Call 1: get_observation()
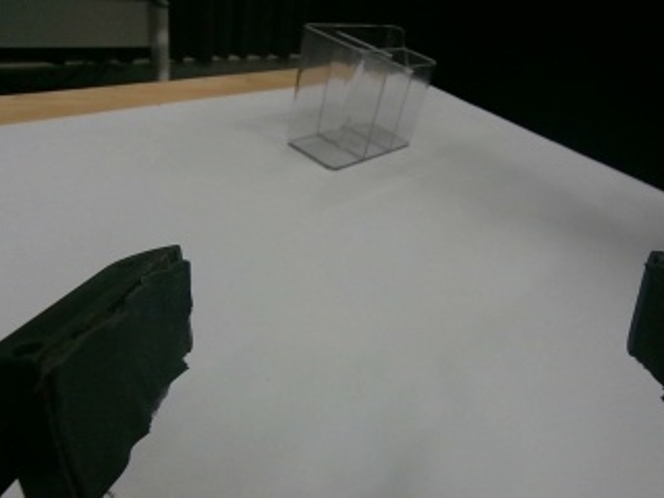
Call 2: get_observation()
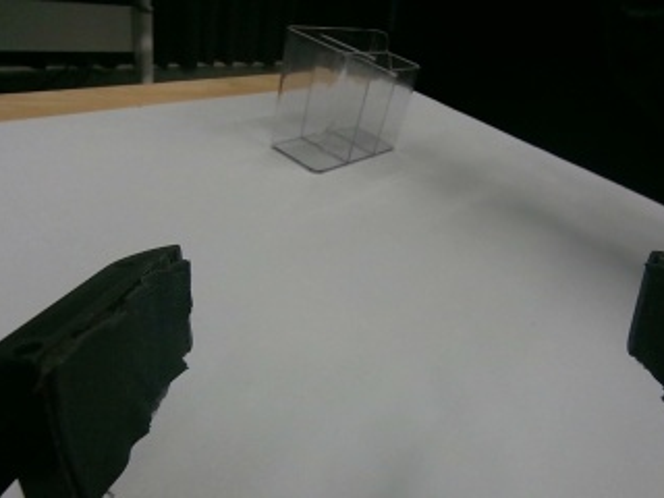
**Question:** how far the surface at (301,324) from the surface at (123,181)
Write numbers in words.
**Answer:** seventeen centimetres

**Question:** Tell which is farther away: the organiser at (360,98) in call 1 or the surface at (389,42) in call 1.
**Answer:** the surface at (389,42) in call 1

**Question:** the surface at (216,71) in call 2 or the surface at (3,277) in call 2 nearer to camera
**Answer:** the surface at (3,277) in call 2

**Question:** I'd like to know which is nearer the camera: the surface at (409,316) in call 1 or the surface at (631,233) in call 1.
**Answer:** the surface at (409,316) in call 1

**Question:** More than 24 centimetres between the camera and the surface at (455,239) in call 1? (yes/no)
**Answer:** yes

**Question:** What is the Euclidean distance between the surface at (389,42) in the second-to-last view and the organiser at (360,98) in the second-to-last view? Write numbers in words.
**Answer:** twelve centimetres

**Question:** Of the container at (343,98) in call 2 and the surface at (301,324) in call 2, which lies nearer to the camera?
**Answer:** the surface at (301,324) in call 2

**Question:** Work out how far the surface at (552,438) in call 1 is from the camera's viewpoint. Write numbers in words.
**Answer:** twenty-one centimetres

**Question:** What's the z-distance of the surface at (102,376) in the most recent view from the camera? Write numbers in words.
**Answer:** six centimetres

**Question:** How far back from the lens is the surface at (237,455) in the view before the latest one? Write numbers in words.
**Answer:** eighteen centimetres

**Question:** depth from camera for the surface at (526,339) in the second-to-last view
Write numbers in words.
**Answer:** twenty-seven centimetres

